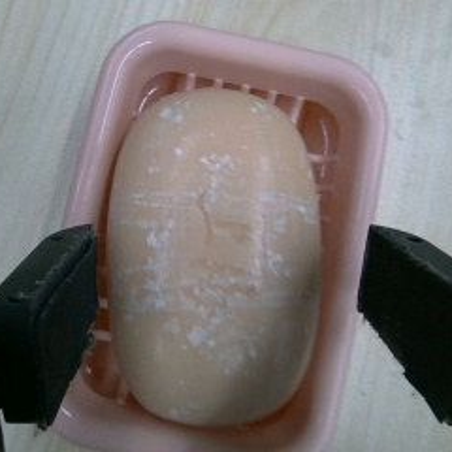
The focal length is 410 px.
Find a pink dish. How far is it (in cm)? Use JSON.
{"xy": [172, 57], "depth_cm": 12.8}
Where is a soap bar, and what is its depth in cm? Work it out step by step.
Pixel: (215, 242)
Endpoints: (213, 89), (213, 424)
Size in the image = 424 - 89 = 335 px
Actual size: about 9.0 cm
Depth = focal length * actual size / size in the image = 410 * 9.0 / 335 = 11.0 cm
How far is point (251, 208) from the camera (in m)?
0.10
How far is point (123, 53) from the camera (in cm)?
12.2
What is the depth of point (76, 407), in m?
0.11
